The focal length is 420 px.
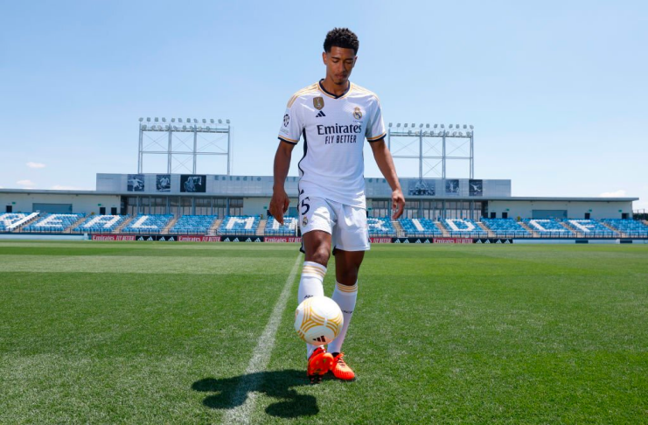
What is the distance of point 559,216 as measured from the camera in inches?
2144

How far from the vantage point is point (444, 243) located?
129 ft

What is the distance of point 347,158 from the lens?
3.28m

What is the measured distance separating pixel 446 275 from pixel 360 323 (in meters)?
5.87

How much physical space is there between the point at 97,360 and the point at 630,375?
12.9 feet

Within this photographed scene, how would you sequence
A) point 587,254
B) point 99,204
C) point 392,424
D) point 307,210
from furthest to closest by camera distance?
1. point 99,204
2. point 587,254
3. point 307,210
4. point 392,424

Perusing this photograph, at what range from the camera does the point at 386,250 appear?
23469 millimetres

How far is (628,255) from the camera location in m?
19.0

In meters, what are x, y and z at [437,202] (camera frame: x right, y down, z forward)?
(14.88, -1.32, 55.25)

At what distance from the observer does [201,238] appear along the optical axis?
40.1 m

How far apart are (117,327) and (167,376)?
1786 mm

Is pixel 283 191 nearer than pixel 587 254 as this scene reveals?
Yes

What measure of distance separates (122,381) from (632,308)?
627cm

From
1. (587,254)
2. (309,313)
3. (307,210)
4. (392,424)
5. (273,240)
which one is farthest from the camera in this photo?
(273,240)

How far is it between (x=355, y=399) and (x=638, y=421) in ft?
5.02

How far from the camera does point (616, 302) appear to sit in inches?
247

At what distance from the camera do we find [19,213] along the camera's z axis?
48.2 meters

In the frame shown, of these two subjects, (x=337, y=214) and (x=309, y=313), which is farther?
(x=337, y=214)

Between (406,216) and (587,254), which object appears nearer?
(587,254)

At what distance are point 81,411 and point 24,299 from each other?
15.2 ft

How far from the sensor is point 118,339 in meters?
3.87

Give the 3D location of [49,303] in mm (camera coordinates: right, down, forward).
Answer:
(-3715, 1225, 5711)

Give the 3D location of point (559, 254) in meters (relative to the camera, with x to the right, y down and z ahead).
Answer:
(11.14, 1.97, 19.98)
